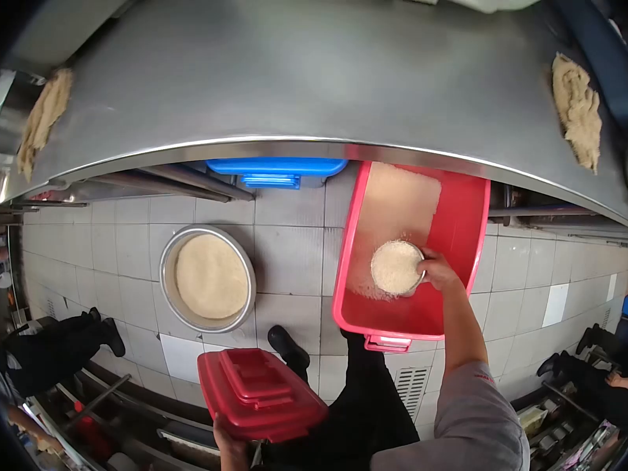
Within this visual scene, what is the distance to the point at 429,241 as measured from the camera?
715 millimetres

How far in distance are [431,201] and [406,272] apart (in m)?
0.317

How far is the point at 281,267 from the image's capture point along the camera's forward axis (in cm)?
106.2

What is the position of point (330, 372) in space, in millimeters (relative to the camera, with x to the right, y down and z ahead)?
(76, 689, 1072)

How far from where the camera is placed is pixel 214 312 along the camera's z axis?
3.414 ft

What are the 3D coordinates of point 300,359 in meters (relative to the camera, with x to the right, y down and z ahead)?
(-0.068, 0.567, 0.997)

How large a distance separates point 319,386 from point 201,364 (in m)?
0.649

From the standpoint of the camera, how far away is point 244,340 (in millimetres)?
1091

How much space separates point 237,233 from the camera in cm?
105.8

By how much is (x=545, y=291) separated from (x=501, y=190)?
831mm

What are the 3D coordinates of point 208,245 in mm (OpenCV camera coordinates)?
(-469, 44, 1002)

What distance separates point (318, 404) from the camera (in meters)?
0.539

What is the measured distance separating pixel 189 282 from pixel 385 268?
0.887 m

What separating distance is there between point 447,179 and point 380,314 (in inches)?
18.22

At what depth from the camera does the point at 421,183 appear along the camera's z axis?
2.271 feet

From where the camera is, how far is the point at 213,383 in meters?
0.574

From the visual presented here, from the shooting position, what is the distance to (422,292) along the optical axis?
762 millimetres
